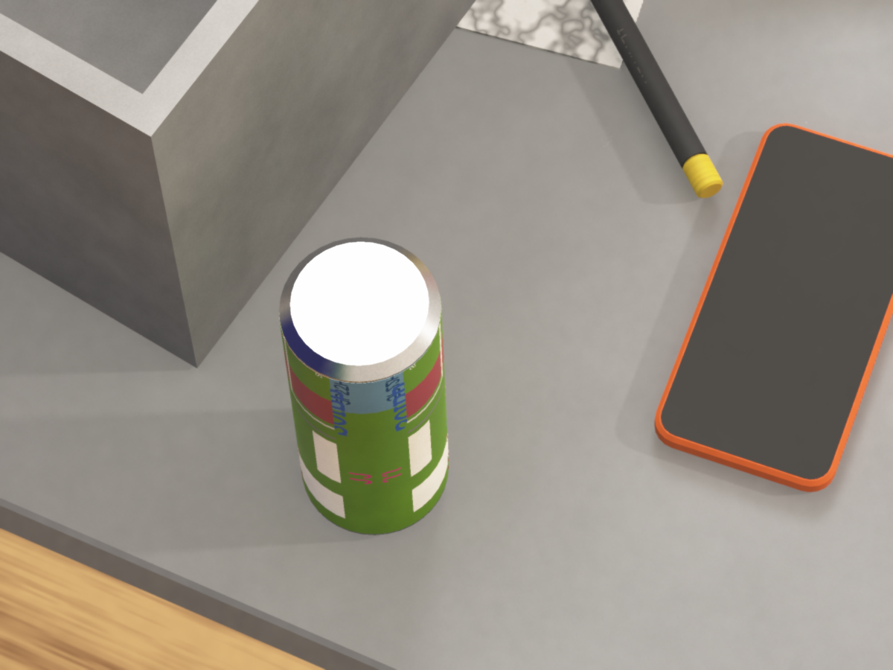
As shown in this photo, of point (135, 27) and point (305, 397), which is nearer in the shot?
point (305, 397)

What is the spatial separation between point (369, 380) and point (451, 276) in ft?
0.556

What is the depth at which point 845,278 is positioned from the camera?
1.217m

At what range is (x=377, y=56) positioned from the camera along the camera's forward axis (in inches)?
47.82

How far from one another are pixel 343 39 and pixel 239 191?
0.219 feet

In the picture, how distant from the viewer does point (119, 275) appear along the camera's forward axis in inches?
46.52

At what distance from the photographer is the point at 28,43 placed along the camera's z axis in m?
1.078

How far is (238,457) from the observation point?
119.8 cm

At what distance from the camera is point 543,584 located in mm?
1174

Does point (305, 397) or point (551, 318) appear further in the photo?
point (551, 318)

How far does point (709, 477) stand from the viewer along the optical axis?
1191 millimetres

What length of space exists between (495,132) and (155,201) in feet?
0.639

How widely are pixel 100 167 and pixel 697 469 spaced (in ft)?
0.809

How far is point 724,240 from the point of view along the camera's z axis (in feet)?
4.021

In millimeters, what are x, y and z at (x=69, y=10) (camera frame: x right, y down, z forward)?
(-146, -126, 1280)

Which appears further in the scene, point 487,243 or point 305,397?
point 487,243

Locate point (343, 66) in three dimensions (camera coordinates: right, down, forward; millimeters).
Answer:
(-37, -97, 1187)
